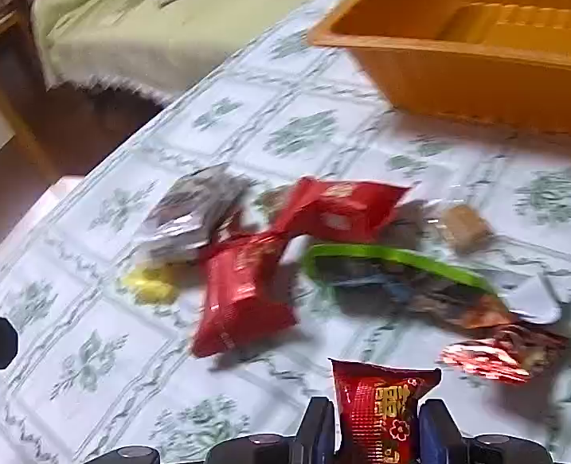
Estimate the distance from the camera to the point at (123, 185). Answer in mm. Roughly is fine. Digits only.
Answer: 419
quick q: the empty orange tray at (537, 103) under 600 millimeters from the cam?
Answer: yes
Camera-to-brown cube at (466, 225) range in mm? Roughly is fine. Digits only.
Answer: 278
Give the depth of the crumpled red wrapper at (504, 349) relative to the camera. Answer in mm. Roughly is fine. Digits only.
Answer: 206
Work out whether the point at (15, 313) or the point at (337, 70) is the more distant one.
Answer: point at (337, 70)
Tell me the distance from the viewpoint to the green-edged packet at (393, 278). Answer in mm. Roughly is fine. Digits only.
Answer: 253
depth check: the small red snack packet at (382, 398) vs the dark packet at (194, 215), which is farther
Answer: dark packet
